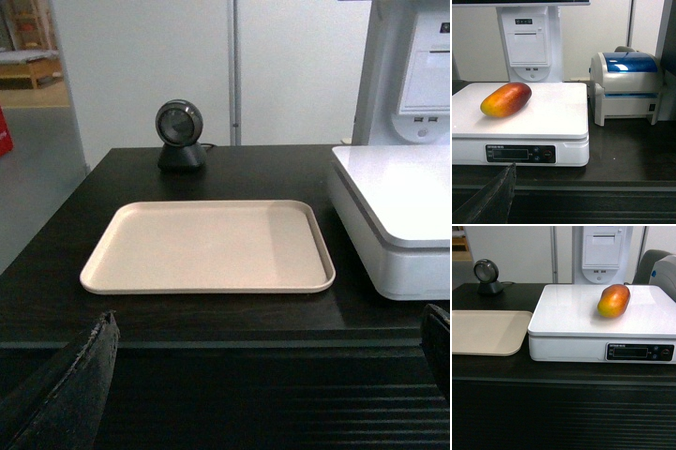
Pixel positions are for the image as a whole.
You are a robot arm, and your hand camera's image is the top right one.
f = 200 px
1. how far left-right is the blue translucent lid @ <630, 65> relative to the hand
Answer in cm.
11.2 centimeters right
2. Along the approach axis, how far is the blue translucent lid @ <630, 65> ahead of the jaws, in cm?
About 43.1 centimeters
